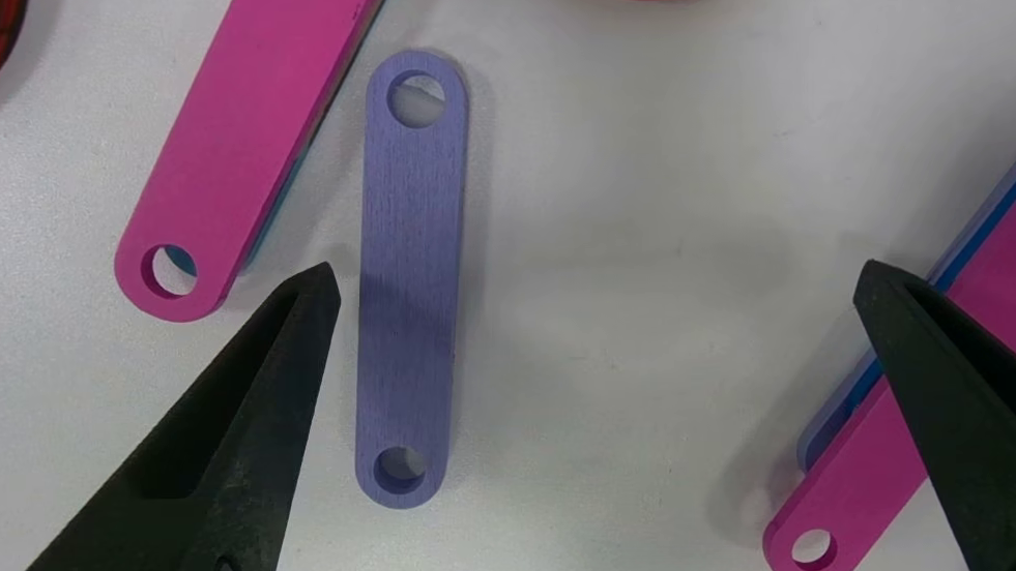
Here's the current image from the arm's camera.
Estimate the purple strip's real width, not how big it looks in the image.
1.9 centimetres

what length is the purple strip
8.8 centimetres

